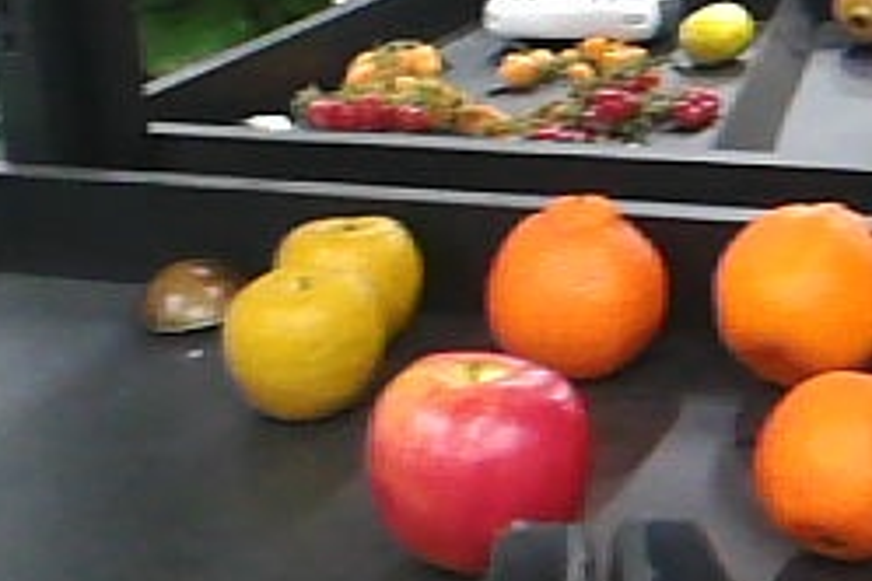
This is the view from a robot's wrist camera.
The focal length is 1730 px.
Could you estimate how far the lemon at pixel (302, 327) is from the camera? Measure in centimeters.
Estimated at 86.6 cm.
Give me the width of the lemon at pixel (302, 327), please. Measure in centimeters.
I'd estimate 8.1 cm.
